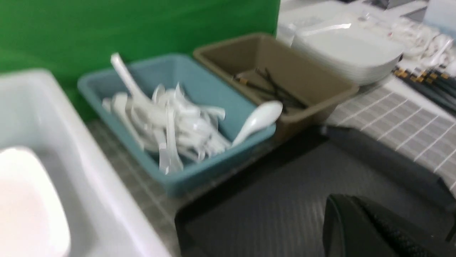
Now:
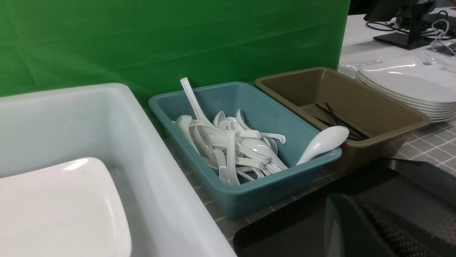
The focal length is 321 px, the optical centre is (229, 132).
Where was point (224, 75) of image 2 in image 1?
[159, 47]
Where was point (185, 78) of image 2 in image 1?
[116, 54]
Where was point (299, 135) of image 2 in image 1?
[238, 107]
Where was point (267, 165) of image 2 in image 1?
[207, 141]
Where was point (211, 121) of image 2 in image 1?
[150, 97]
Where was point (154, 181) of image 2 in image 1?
[87, 179]
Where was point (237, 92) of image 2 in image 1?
[175, 66]
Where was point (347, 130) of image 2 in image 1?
[280, 105]
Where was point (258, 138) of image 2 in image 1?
[198, 116]
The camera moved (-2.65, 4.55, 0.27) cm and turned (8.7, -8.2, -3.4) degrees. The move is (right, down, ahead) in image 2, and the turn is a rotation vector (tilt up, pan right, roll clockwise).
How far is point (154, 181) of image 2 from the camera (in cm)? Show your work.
In image 1: (87, 179)
Lens distortion: small
Without the rotation = (87, 179) rotated by (-8.7, 8.2, 3.4) degrees = (132, 219)
Shift in y = 219 - 181 = 38 px
Pixels from centre = 219 - 132 = 87 px
Depth = (focal length · move down - pixels from centre · move ahead) / shift = (321 · 4.55 - 87 · 0.27) / 38 = (1460.55 - 23.49) / 38 = 1437.06 / 38 = 37.8 cm
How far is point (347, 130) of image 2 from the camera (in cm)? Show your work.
In image 1: (280, 105)
Lens distortion: small
Without the rotation = (280, 105) rotated by (-8.7, 8.2, 3.4) degrees = (329, 158)
Shift in y = 158 - 130 = 28 px
Pixels from centre = 158 - 132 = 26 px
Depth = (focal length · move down - pixels from centre · move ahead) / shift = (321 · 4.55 - 26 · 0.27) / 28 = (1460.55 - 7.02) / 28 = 1453.53 / 28 = 51.9 cm
